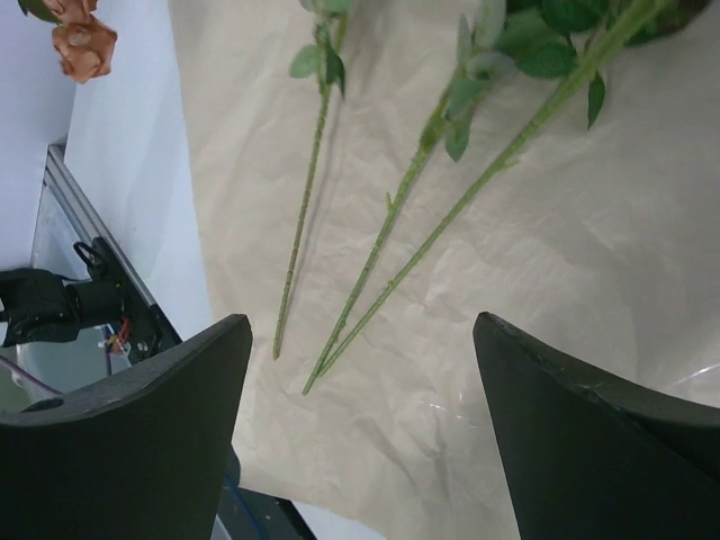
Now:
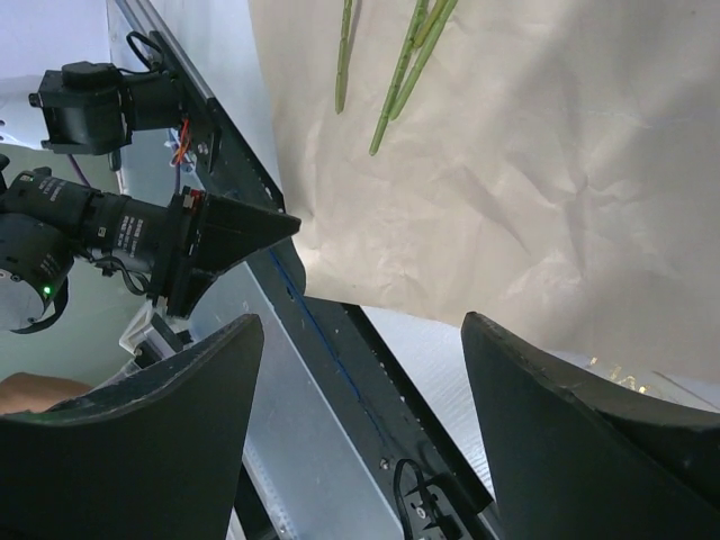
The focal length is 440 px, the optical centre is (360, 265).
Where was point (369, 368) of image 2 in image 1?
out of view
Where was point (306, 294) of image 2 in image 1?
[240, 485]
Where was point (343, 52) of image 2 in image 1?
[283, 323]
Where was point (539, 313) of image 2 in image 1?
[425, 524]
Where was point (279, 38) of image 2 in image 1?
[229, 292]
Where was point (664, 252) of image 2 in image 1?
[492, 499]
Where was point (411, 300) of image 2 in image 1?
[333, 502]
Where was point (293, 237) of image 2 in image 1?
[232, 438]
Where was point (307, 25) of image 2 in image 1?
[254, 294]
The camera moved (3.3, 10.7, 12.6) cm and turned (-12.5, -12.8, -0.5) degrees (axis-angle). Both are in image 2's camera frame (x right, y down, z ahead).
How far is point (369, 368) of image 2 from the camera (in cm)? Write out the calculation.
Match in image 1: out of view, so can't triangulate
Estimated depth ≈ 38.9 cm
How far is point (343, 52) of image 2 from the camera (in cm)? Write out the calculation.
Match in image 1: (283, 323)
Lens distortion: small
Corrected for the turn = (283, 323) rotated by (12.5, 12.8, 0.5) degrees = (383, 226)
Disparity in y = 226 - 52 = 174 px
Pixels from centre = 226 - 265 = -39 px
Depth = (focal length * move down - pixels from centre * move ahead) / disparity = (440 * 10.7 - (-39) * 12.6) / 174 = (4708 - (-491.4)) / 174 = 5199.4 / 174 = 29.9 cm
